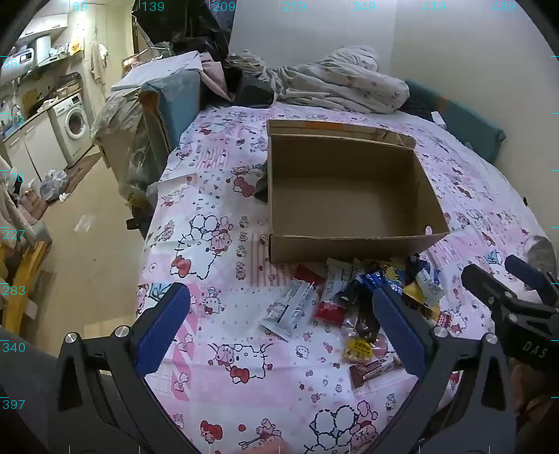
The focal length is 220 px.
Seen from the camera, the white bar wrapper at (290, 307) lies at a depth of 26 cm.
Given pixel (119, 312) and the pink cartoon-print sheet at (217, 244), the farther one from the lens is pixel (119, 312).
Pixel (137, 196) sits 63 cm from the camera.
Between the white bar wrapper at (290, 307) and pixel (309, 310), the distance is 3 cm.
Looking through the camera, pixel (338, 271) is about 30 cm away.
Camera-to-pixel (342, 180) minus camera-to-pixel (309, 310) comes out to 15 cm.
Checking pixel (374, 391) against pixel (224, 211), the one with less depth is pixel (374, 391).
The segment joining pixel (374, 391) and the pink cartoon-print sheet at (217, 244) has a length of 31 cm.
